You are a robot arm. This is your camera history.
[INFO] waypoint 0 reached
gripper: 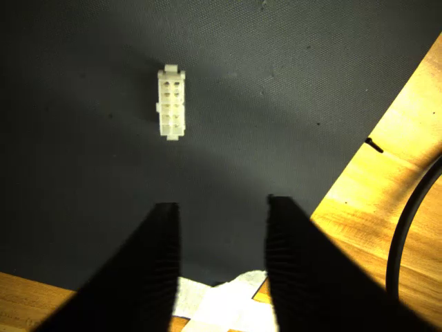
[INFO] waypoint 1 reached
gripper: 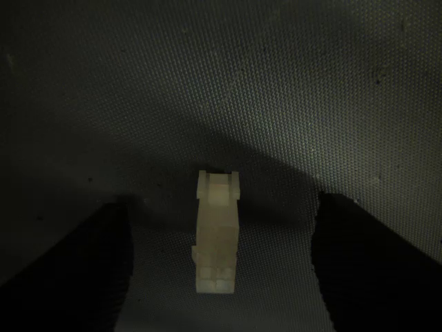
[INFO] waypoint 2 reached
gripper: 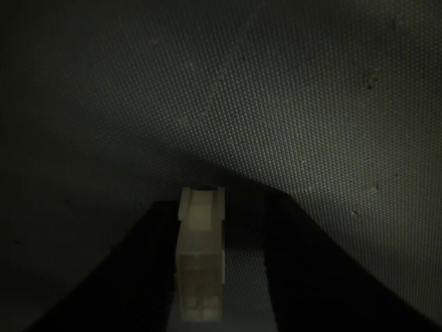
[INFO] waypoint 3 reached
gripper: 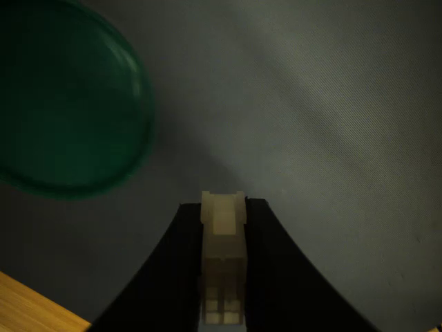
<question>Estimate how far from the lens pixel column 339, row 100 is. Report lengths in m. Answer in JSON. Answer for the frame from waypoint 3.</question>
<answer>{"answer_m": 0.189}</answer>
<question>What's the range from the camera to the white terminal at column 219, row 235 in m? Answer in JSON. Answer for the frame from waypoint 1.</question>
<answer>{"answer_m": 0.099}</answer>
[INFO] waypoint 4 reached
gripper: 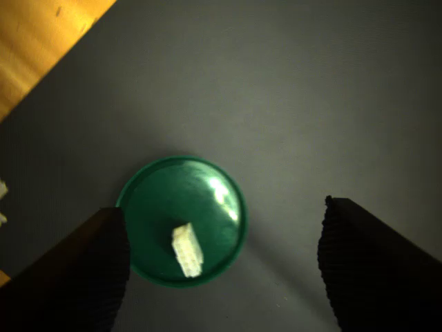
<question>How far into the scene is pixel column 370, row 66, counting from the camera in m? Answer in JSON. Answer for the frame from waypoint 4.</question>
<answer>{"answer_m": 0.269}</answer>
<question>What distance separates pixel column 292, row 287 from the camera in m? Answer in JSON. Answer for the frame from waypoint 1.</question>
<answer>{"answer_m": 0.135}</answer>
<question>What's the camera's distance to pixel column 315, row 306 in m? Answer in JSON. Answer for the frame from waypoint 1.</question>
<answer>{"answer_m": 0.138}</answer>
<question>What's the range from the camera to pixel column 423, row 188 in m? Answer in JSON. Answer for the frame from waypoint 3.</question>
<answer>{"answer_m": 0.211}</answer>
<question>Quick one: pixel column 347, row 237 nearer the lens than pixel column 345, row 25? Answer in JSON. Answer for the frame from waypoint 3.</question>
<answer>{"answer": false}</answer>
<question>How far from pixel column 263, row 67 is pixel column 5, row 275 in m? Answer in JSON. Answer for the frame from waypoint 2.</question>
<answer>{"answer_m": 0.099}</answer>
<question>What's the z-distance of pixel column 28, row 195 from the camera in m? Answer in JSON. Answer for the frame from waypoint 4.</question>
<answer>{"answer_m": 0.220}</answer>
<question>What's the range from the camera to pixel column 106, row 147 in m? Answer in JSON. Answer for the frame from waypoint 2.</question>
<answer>{"answer_m": 0.109}</answer>
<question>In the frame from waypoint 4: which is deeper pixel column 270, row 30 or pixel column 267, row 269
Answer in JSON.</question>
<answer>{"answer": "pixel column 270, row 30"}</answer>
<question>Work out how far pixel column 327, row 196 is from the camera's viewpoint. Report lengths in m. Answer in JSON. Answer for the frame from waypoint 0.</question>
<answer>{"answer_m": 0.211}</answer>
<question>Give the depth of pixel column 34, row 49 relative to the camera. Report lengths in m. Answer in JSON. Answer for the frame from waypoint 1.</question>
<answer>{"answer_m": 0.102}</answer>
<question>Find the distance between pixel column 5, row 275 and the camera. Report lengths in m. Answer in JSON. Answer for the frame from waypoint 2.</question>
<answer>{"answer_m": 0.129}</answer>
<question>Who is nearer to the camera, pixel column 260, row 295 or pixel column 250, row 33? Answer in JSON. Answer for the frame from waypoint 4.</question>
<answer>{"answer": "pixel column 260, row 295"}</answer>
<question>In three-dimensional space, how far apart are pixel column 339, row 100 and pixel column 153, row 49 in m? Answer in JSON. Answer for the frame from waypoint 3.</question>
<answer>{"answer_m": 0.085}</answer>
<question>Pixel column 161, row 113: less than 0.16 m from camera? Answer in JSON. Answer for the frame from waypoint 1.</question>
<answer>{"answer": true}</answer>
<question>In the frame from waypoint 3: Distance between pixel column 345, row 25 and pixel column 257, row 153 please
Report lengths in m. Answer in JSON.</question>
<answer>{"answer_m": 0.067}</answer>
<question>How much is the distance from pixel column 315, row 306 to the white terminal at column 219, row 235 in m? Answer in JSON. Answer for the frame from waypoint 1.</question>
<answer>{"answer_m": 0.058}</answer>
